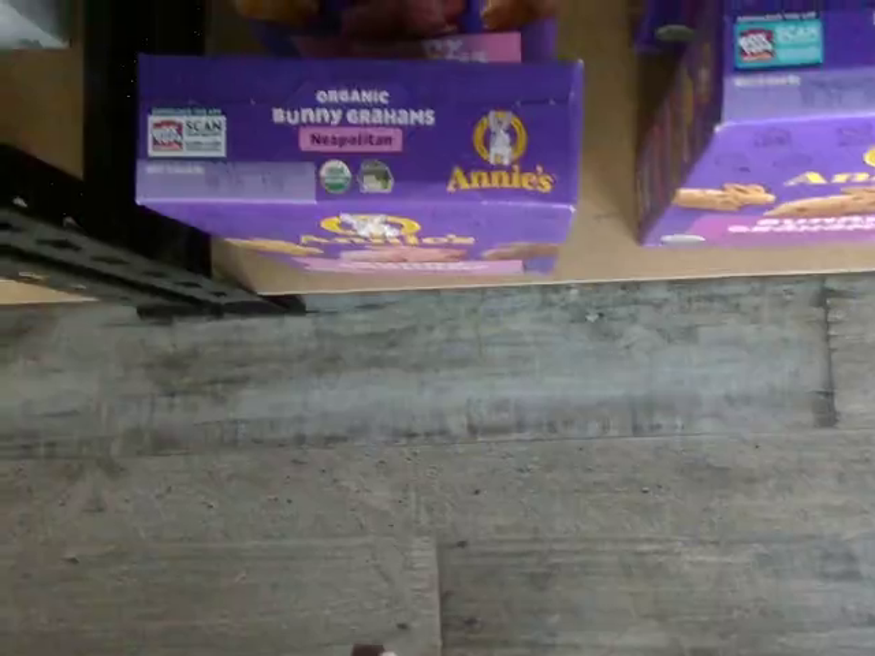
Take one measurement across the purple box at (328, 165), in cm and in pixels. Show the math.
True size ≈ 13.5 cm
Opposite edges: (138, 162), (577, 169)
Apparent size = √((577 - 138)² + (169 - 162)²) = 439 px
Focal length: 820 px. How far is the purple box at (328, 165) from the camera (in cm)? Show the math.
Depth = focal length × true size / apparent size = 820 × 13.5 / 439 = 25.2 cm
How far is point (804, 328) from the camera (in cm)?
49.5
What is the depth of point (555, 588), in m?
0.499
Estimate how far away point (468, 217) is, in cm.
26.9
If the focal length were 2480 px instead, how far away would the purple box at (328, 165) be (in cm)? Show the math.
Depth = focal length × true size / apparent size = 2480 × 13.5 / 439 = 76.3 cm
